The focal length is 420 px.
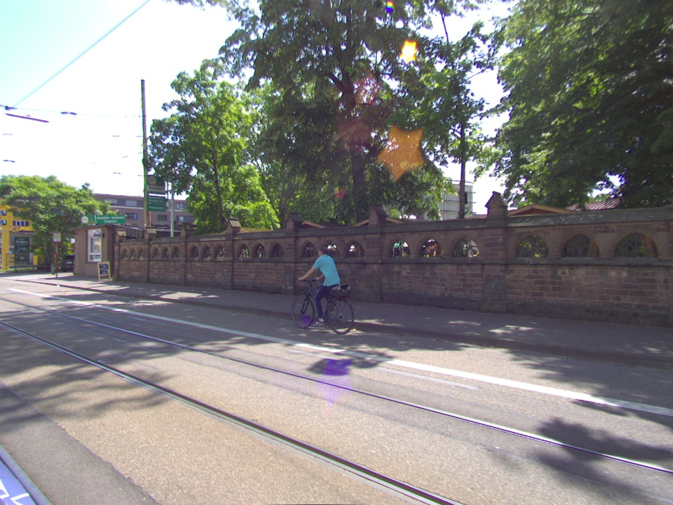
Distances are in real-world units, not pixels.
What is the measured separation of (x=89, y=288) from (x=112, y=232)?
7.66 metres

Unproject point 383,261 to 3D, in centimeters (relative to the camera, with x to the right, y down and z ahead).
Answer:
(136, 26, 1225)

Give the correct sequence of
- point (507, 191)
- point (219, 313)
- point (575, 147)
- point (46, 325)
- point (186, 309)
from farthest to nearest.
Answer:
point (507, 191)
point (575, 147)
point (186, 309)
point (219, 313)
point (46, 325)

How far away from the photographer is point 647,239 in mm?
9897

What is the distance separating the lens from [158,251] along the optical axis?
2046cm

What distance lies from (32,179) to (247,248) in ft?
104

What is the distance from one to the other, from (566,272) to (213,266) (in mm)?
13043

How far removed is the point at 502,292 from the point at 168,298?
444 inches

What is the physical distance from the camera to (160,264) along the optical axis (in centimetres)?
2023

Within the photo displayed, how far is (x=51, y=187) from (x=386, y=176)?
36.7 m

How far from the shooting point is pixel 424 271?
37.4 ft

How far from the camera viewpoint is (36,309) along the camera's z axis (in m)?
12.1

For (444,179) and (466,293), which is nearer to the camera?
(466,293)

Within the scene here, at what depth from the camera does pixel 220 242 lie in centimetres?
1726

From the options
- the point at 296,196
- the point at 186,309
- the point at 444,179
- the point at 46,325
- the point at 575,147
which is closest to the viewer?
the point at 46,325

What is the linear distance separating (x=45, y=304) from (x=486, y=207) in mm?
13542

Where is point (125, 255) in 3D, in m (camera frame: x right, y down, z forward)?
(-12.02, 0.17, 23.41)

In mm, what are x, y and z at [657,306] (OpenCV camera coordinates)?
(6179, 1009, 8364)

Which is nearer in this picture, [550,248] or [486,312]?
[550,248]

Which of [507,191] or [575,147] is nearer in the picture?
[575,147]

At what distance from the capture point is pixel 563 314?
9.29m

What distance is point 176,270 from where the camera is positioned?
1940 cm

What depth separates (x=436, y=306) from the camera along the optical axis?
1109 cm
